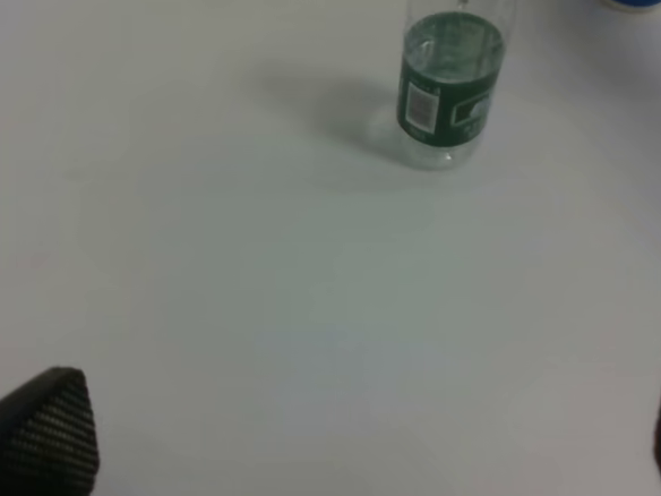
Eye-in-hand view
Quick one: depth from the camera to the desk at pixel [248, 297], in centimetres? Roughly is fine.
38 cm

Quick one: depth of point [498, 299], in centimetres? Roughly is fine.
38 cm

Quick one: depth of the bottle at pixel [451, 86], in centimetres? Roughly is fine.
38 cm

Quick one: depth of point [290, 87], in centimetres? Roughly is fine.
48 cm

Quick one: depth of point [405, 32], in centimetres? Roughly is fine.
39 cm

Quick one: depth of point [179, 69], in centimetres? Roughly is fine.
49 cm

